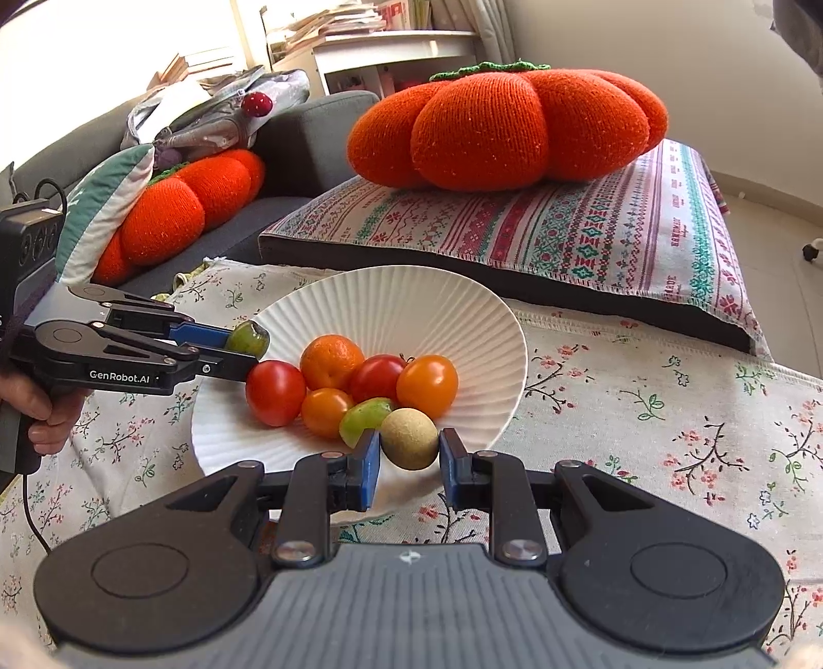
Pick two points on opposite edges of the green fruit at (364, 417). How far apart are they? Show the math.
True size ≈ 3.3 cm
Endpoints: (341, 436), (389, 399)
Apparent size = √((389 - 341)² + (436 - 399)²) = 61 px
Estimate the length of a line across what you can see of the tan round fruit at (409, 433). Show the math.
True size ≈ 2.4 cm
Endpoints: (409, 408), (409, 470)
Apparent size = 470 - 408 = 62 px
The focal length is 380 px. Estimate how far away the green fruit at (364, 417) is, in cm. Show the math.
Depth = focal length · true size / apparent size = 380 · 3.3 / 61 = 20.6 cm
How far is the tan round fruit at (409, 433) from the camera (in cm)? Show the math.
Depth = focal length · true size / apparent size = 380 · 2.4 / 62 = 14.7 cm
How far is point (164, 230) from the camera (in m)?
0.45
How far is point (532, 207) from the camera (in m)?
0.31
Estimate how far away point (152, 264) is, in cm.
48.7
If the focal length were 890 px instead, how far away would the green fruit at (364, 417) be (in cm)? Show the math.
Depth = focal length · true size / apparent size = 890 · 3.3 / 61 = 48.1 cm
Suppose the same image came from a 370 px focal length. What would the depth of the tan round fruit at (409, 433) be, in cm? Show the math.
Depth = focal length · true size / apparent size = 370 · 2.4 / 62 = 14.3 cm
